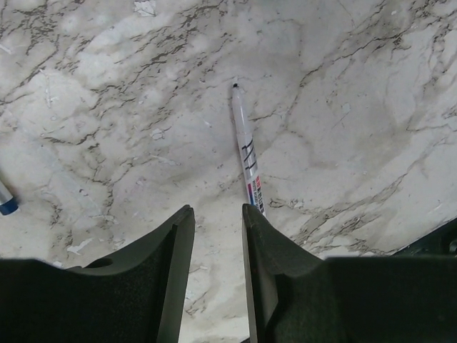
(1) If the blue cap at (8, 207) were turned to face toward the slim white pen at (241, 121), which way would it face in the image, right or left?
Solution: right
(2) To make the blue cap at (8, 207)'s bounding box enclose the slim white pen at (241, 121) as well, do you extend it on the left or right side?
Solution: right
